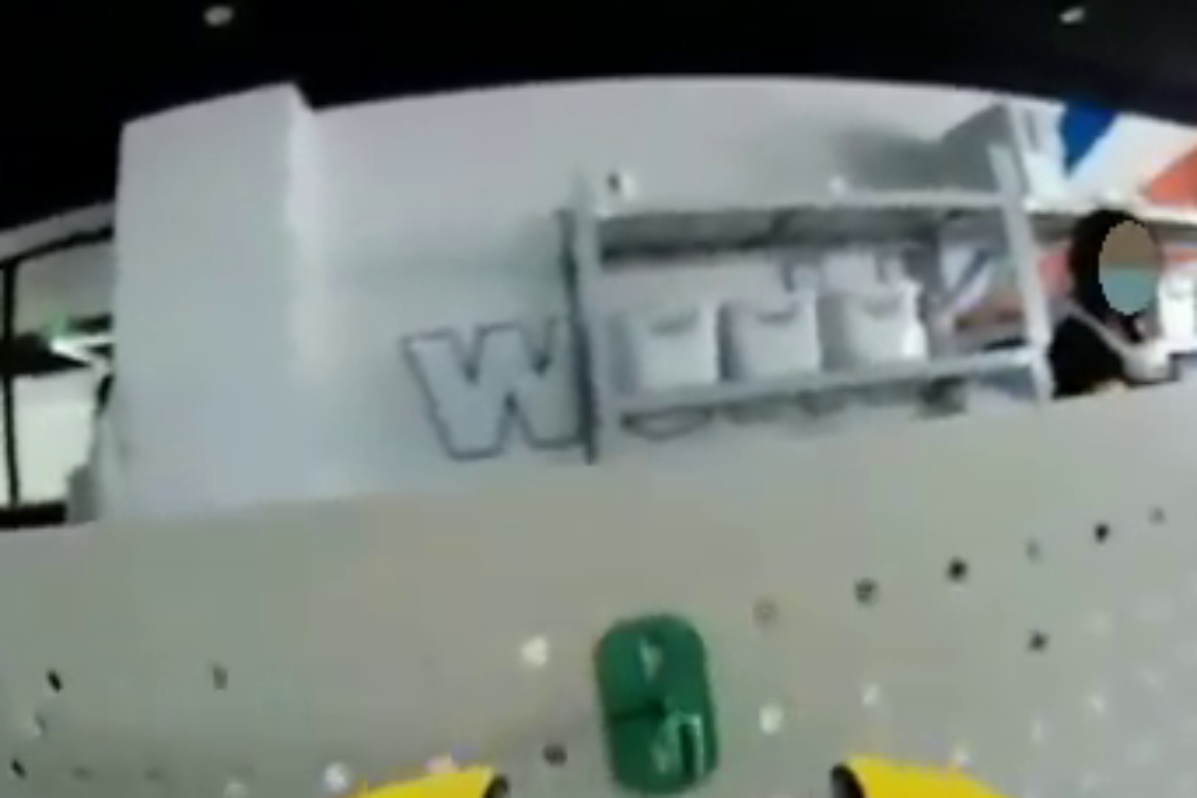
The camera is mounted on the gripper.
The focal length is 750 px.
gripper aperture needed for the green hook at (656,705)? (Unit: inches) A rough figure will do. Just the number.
1
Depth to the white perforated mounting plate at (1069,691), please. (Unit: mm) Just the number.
179
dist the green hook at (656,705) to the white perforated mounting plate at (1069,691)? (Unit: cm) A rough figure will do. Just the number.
12
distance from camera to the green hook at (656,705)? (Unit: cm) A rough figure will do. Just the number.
16
